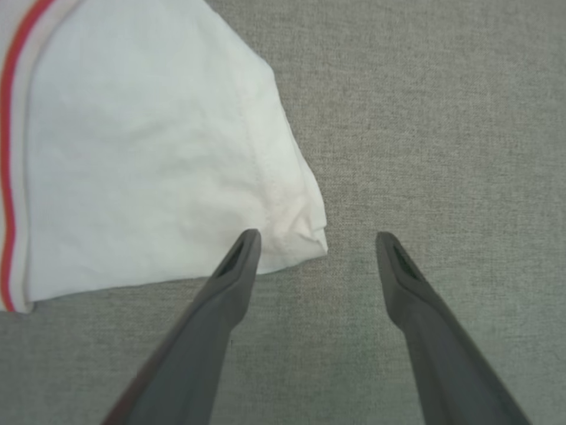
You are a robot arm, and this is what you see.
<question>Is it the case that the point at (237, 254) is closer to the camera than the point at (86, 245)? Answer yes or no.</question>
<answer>yes</answer>
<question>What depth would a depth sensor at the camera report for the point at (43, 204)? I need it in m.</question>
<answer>0.111</answer>
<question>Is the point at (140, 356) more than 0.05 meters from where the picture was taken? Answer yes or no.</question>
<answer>yes</answer>
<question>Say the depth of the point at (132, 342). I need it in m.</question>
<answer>0.114</answer>
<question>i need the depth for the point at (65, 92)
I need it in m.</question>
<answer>0.109</answer>
